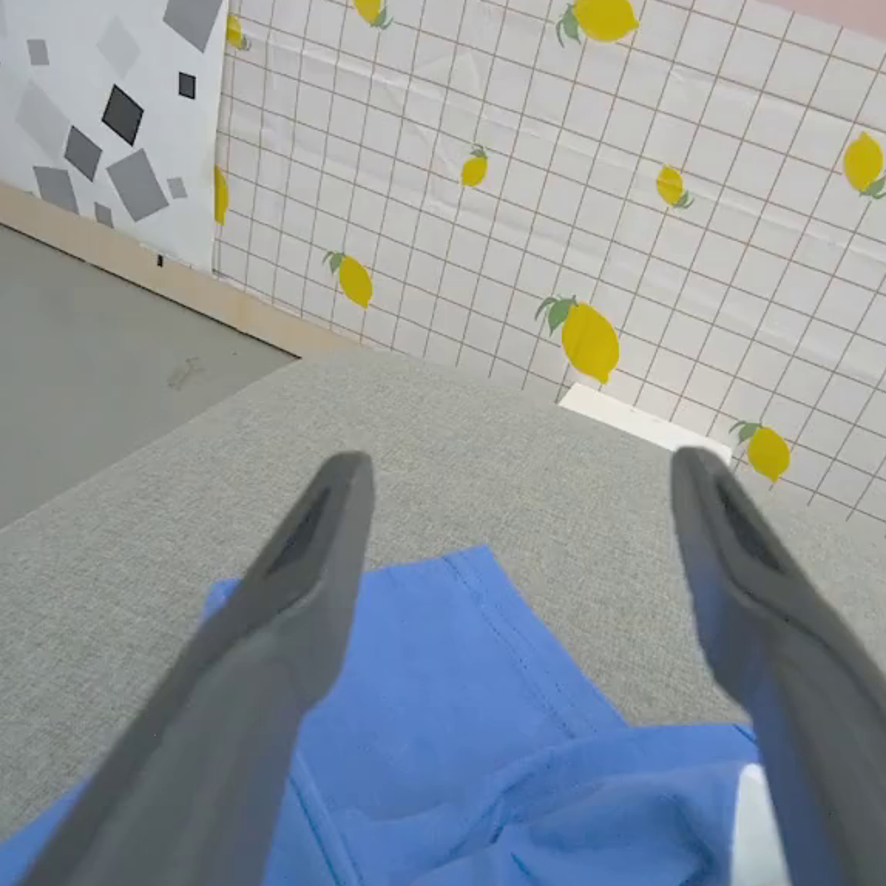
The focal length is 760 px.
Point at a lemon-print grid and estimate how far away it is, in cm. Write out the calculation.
Location: (741, 199)
Endpoints: (685, 424), (830, 27)
Apparent size = √((830 - 685)² + (424 - 27)²) = 423 px
Physical size ≈ 45.1 cm
Depth = focal length · physical size / apparent size = 760 · 45.1 / 423 = 81.0 cm
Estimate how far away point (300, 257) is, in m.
1.062
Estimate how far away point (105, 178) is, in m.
1.128
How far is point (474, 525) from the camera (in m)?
0.332
